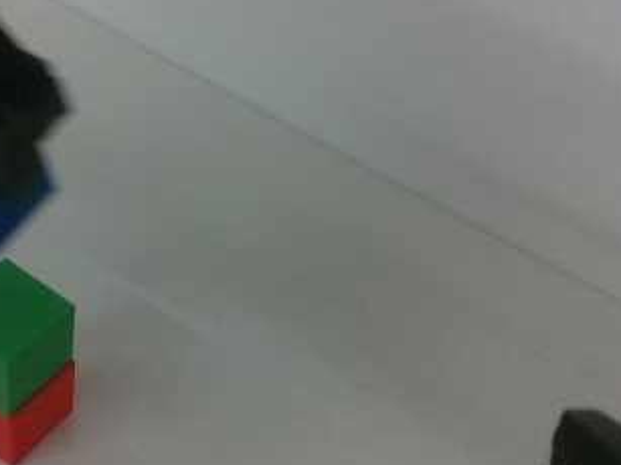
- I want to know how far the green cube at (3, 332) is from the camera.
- 0.45 m
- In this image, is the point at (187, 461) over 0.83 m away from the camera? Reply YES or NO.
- NO
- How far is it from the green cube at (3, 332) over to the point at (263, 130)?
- 0.37 m
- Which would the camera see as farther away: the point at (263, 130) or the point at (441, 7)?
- The point at (263, 130)
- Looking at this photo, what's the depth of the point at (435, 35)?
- 0.67 m
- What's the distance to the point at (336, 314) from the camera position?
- 0.64 m
